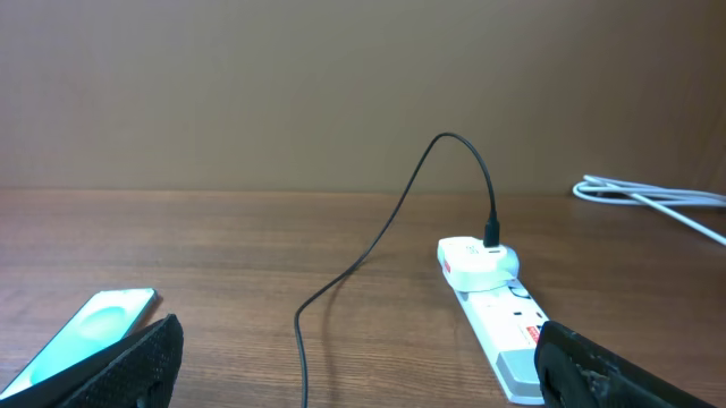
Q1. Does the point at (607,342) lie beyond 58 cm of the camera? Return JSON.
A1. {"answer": false}

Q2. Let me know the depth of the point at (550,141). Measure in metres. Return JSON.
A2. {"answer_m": 0.595}

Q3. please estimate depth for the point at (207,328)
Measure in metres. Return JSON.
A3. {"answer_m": 0.359}

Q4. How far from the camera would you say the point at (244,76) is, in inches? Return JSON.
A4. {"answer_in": 23.0}

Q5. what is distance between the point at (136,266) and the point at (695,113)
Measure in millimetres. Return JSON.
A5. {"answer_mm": 829}

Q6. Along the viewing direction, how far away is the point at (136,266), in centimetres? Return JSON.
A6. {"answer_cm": 45.6}

